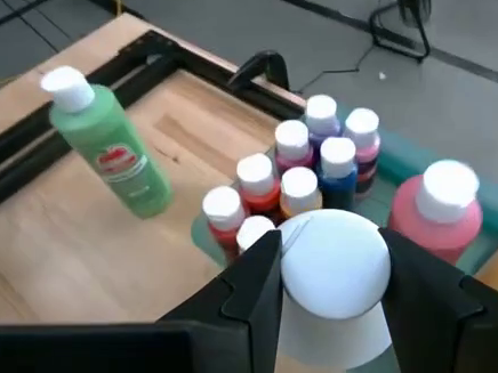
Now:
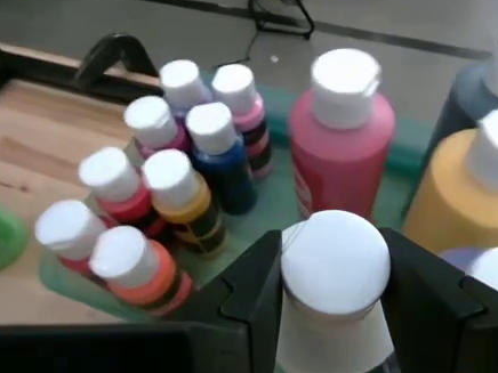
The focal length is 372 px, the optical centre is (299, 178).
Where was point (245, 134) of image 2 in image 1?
[359, 164]
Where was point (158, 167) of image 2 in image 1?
[293, 179]
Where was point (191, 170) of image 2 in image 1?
[316, 187]
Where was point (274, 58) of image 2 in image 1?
[382, 75]
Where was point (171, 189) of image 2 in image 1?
[301, 199]
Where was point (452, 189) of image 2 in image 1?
out of view
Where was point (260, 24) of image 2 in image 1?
[377, 40]
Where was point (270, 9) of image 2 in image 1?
[389, 27]
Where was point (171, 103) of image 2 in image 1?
[309, 127]
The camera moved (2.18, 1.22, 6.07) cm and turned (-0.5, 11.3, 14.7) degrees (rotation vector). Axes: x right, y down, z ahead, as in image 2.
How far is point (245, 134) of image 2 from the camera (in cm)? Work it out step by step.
Same point in image 1: (359, 164)
Lens distortion: small
Corrected for the turn = (359, 164) rotated by (0.5, -11.3, -14.7) degrees = (280, 156)
Parallax in x = 280 - 245 = 35 px
Pixels from centre = 280 - 299 = -19 px
Depth = (focal length * move right - pixels from centre * move ahead) / parallax = (372 * 2.18 - (-19) * 6.07) / 35 = (810.96 - (-115.33)) / 35 = 926.29 / 35 = 26.5 cm
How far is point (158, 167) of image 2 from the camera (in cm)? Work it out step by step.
Same point in image 1: (293, 179)
Lens distortion: small
Corrected for the turn = (293, 179) rotated by (0.5, -11.3, -14.7) degrees = (219, 187)
Parallax in x = 219 - 158 = 61 px
Pixels from centre = 219 - 299 = -80 px
Depth = (focal length * move right - pixels from centre * move ahead) / parallax = (372 * 2.18 - (-80) * 6.07) / 61 = (810.96 - (-485.6)) / 61 = 1296.56 / 61 = 21.3 cm
